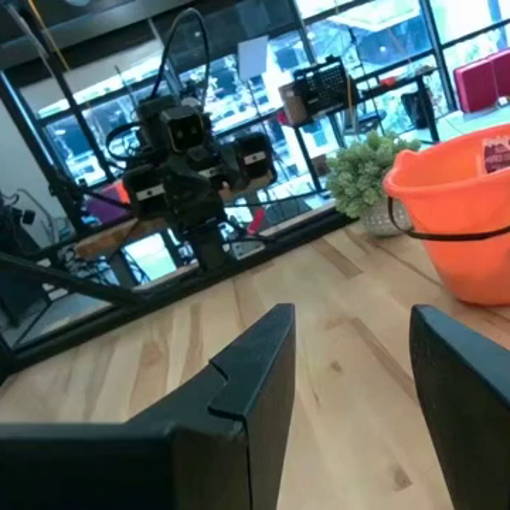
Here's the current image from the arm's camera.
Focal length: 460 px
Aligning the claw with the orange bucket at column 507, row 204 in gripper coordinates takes 128 mm to the right and 32 mm down.
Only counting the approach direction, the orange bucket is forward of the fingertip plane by 236 mm.
